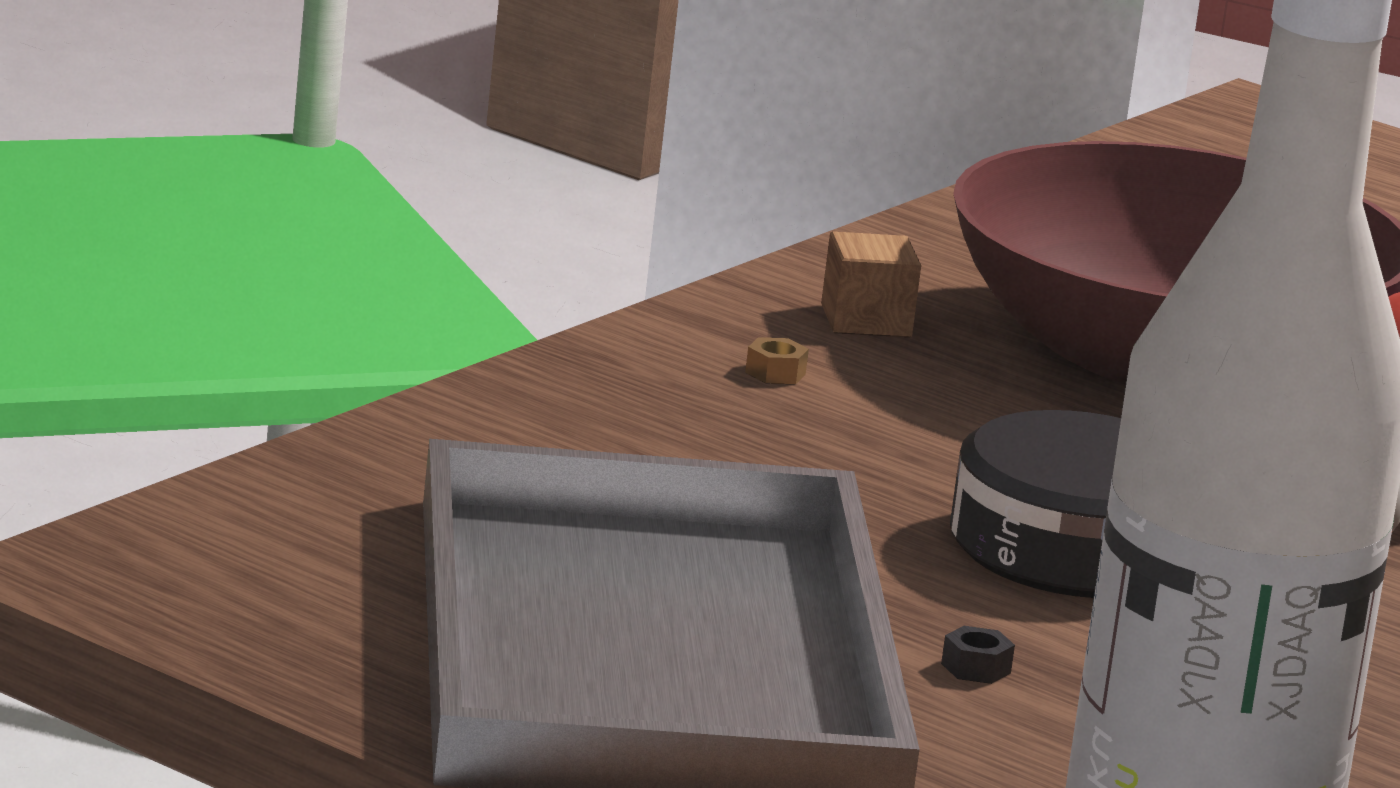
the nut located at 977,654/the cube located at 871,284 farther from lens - The cube.
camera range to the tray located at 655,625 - 1.64 m.
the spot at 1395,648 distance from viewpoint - 1.70 m.
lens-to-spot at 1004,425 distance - 1.75 m.
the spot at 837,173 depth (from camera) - 3.80 m.
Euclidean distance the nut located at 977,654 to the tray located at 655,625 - 0.10 m.
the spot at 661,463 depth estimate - 1.72 m.
